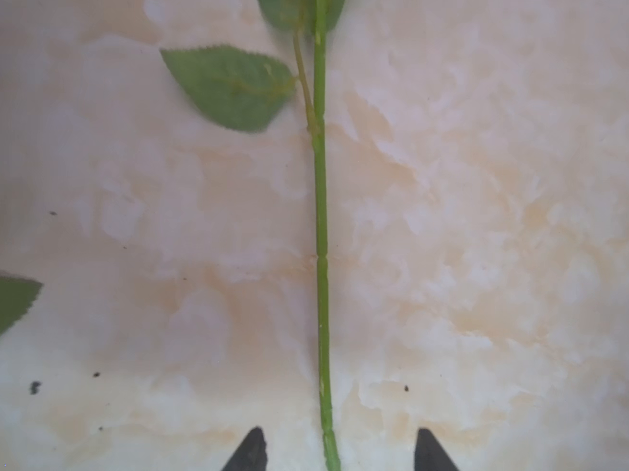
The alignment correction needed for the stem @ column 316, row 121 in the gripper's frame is 8mm left and 76mm up.
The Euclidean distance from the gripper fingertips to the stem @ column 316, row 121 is 122mm.
